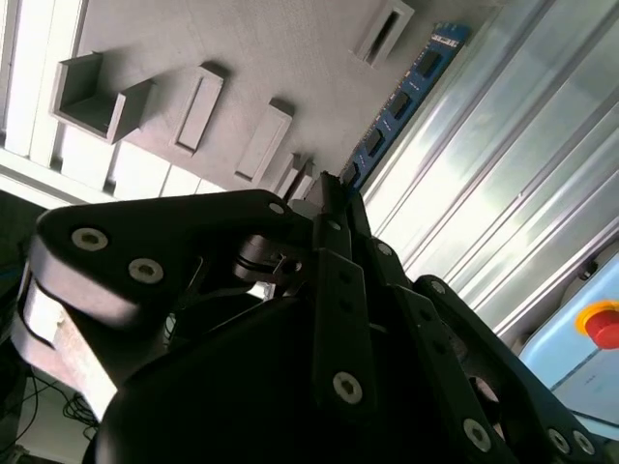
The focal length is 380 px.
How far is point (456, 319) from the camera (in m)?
0.11
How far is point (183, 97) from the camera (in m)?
0.25
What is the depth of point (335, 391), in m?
0.06
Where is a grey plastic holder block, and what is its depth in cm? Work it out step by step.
Position in the image: (203, 97)
Opposite edges: (184, 104), (210, 114)
Size in the image = sqrt((210 - 184)**2 + (114 - 104)**2) = 28 px
Physical size ~ 1.7 cm
Depth = focal length * physical size / size in the image = 380 * 1.7 / 28 = 23.1 cm
